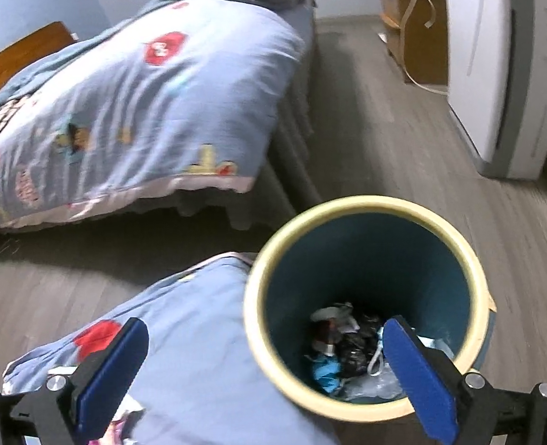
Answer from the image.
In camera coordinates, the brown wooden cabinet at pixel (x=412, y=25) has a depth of 885 millimetres.
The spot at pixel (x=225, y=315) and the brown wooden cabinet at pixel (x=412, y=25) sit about 1235 millimetres from each other.
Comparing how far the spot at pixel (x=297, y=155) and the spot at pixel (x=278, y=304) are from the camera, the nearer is the spot at pixel (x=278, y=304).
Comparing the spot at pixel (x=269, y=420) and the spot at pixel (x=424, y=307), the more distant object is the spot at pixel (x=424, y=307).
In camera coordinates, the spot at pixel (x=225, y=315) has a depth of 320 millimetres.
